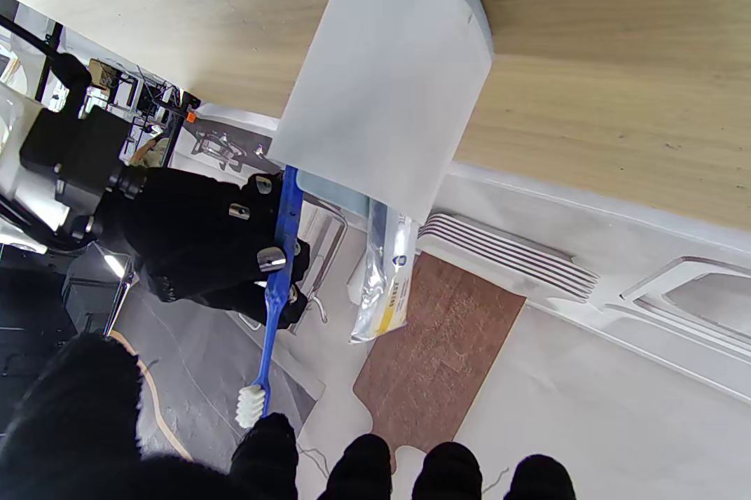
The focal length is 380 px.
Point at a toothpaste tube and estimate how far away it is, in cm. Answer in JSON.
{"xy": [386, 276], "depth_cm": 23.4}
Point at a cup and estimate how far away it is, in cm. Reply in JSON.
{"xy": [382, 101], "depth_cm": 18.8}
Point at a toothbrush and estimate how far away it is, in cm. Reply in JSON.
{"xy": [277, 276], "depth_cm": 24.1}
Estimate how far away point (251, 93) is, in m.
0.65
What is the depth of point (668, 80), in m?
0.19
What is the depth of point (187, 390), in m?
0.82
